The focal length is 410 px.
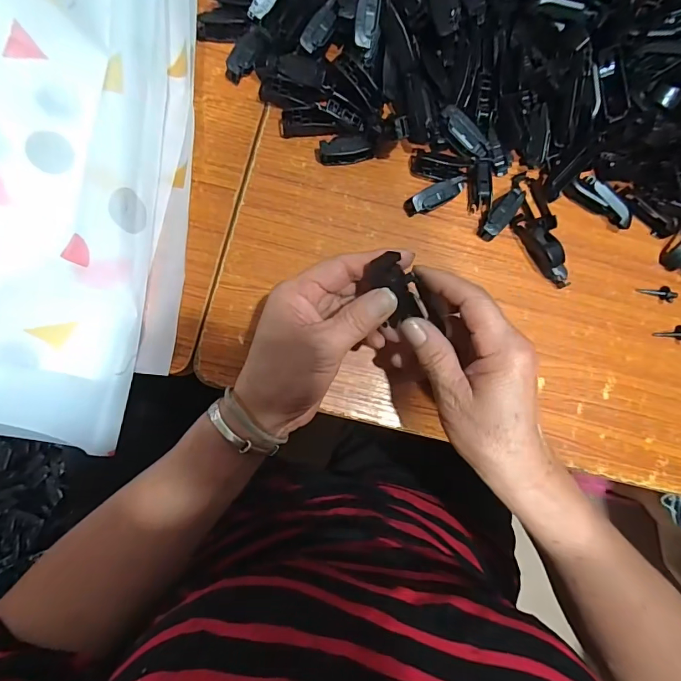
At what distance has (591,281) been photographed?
1.166 ft

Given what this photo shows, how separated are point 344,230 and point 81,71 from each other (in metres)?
0.233

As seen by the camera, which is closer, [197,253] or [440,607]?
[440,607]

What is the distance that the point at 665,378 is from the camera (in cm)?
34.6

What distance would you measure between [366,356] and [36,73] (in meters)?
0.323

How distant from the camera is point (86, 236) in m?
0.292

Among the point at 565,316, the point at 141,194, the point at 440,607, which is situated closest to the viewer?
the point at 440,607

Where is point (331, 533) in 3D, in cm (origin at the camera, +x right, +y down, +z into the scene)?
(-0.7, 15.9, 34.0)

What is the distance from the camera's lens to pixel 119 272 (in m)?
0.299

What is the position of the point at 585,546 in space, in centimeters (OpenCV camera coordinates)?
(14.6, 12.3, 24.5)

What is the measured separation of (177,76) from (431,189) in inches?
9.46

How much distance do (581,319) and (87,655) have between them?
417mm

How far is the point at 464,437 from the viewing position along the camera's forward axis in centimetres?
25.0

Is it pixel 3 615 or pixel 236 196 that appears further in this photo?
pixel 236 196

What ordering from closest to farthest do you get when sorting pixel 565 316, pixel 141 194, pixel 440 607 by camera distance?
pixel 440 607, pixel 141 194, pixel 565 316

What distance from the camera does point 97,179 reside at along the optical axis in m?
0.295

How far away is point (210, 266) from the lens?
337 mm

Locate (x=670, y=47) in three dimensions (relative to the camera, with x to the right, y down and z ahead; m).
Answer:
(0.253, -0.224, 0.314)

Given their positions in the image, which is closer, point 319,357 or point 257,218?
point 319,357

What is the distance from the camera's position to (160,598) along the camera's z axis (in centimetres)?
25.8

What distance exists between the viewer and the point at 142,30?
31.4 cm

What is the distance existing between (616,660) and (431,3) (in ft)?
1.531

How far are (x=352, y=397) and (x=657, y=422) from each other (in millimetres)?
256
